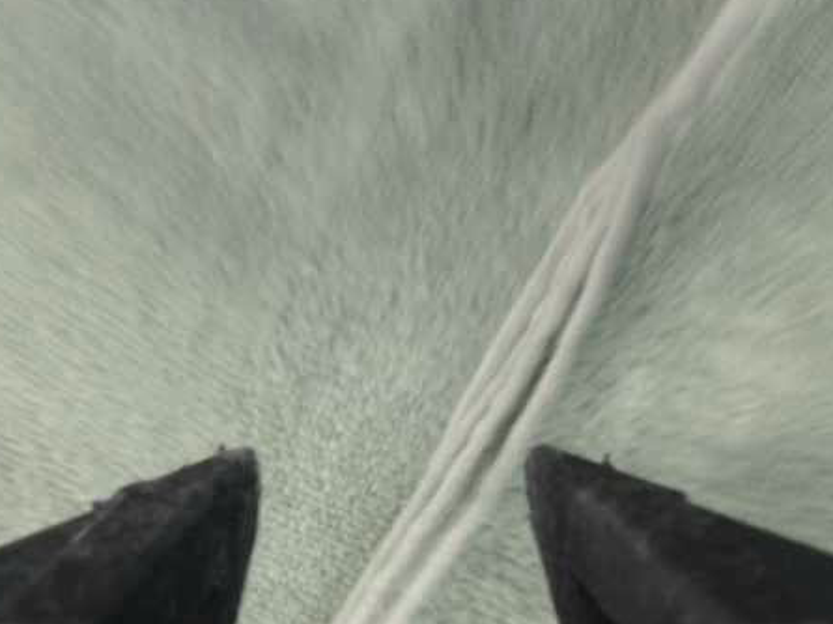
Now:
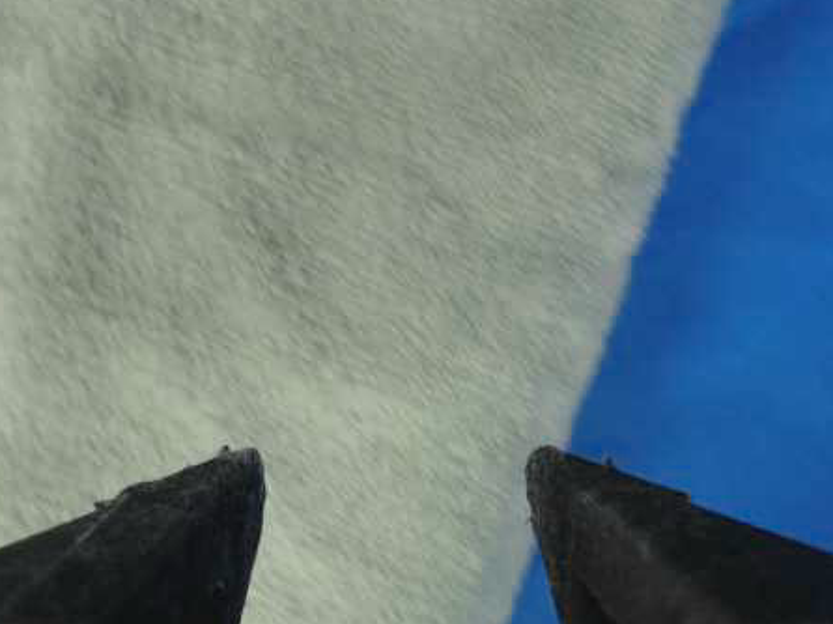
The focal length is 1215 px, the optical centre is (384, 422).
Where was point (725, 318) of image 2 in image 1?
out of view
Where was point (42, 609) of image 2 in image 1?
on the gripper
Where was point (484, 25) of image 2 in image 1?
out of view
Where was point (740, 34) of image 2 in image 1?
out of view
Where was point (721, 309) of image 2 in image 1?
out of view
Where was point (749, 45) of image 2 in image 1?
out of view
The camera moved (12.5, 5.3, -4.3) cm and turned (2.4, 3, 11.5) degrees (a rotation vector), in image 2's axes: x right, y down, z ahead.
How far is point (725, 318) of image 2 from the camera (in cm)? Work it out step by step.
In image 1: out of view, so can't triangulate
Estimated depth ≈ 29.3 cm
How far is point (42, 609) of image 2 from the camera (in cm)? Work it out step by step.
In image 1: it moves with the camera, so can't triangulate
Estimated depth ≈ 9.3 cm
